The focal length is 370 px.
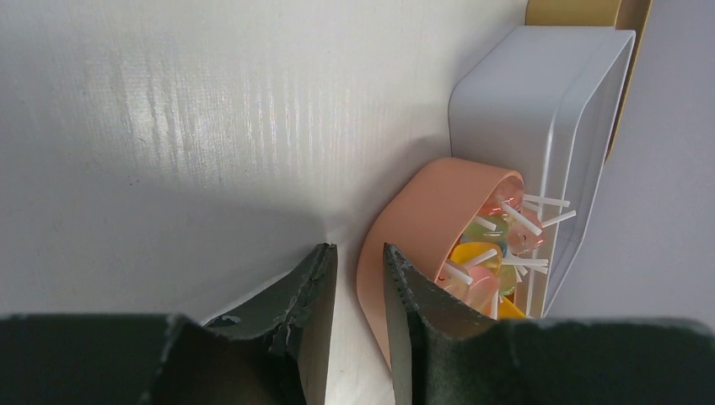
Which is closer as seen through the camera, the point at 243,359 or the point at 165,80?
the point at 243,359

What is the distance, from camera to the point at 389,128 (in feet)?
0.549

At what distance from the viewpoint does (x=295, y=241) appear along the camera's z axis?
14.4 cm

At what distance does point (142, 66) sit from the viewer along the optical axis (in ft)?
0.283

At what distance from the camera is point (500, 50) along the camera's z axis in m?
0.215

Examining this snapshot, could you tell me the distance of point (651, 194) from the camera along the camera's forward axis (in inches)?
23.18

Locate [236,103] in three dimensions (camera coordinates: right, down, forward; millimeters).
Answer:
(-37, -30, 107)

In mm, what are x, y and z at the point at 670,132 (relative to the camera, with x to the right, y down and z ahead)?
(468, -114, 549)

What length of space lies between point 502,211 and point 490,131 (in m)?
0.048

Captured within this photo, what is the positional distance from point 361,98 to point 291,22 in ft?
0.139

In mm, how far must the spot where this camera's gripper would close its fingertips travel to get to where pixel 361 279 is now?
26

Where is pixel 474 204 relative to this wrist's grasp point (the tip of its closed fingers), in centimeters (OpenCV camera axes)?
(4.9, -1.9, 0.7)

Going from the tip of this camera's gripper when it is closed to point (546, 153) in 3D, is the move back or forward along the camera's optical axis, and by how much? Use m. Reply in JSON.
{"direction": "forward", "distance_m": 0.031}

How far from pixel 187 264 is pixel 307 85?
0.228ft

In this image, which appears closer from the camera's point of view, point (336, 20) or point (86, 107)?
point (86, 107)

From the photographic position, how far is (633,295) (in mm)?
651

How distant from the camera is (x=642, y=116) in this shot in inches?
22.28

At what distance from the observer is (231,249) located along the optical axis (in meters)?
0.122

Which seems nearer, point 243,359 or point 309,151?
point 243,359

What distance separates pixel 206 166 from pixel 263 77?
0.032 m

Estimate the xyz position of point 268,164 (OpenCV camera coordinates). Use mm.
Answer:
(-32, -14, 123)

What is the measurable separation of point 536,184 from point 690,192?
1.799 ft

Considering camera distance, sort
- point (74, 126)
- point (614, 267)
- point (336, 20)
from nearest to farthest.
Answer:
point (74, 126) < point (336, 20) < point (614, 267)

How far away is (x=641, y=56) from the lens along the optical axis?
1.790 ft

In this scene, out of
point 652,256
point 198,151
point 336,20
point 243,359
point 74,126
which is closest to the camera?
point 243,359

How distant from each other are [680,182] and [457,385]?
711 mm

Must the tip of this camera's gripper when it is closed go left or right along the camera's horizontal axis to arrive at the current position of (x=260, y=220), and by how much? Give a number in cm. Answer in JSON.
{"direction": "left", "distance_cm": 3.4}
